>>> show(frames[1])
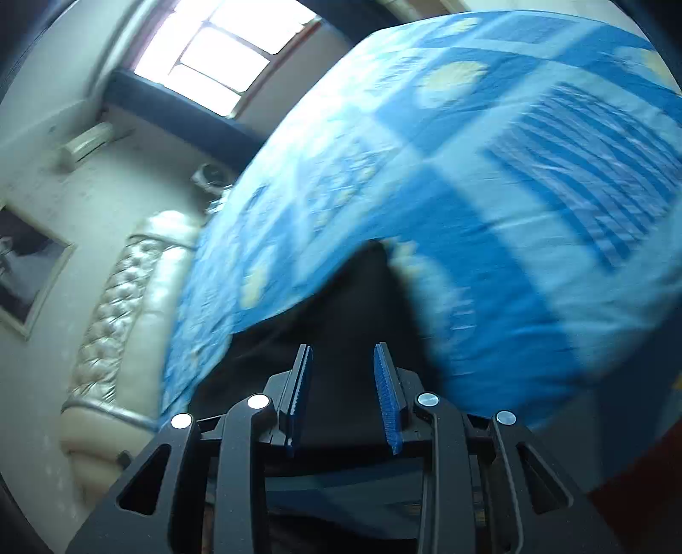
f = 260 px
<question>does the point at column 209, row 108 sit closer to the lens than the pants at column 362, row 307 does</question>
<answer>no</answer>
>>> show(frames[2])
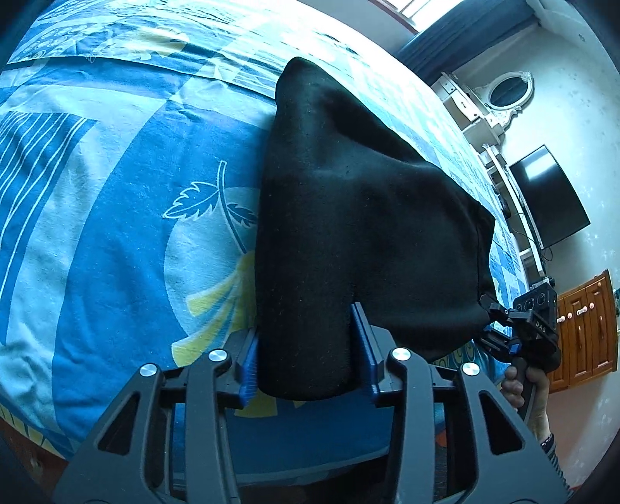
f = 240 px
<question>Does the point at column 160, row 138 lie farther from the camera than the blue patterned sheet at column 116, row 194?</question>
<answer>yes</answer>
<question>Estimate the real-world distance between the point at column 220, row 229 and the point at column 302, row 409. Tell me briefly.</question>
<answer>About 4.4 inches, straight-line.</answer>
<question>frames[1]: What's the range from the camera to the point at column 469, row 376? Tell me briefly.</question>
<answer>Maybe 5.6 inches.</answer>
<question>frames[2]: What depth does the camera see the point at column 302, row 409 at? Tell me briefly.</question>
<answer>About 4.4 inches from the camera.</answer>
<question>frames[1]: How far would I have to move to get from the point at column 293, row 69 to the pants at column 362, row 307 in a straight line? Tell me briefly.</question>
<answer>Best guess: 123.8 inches.</answer>
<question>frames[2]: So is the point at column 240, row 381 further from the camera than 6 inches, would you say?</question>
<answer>no</answer>
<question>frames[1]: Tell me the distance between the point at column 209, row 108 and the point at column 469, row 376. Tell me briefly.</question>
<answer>I'd say 141.7 inches.</answer>
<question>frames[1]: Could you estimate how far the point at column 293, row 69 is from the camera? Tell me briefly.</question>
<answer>Roughly 83.0 inches.</answer>
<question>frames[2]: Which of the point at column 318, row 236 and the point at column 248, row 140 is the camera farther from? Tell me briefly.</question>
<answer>The point at column 248, row 140 sits farther back.</answer>
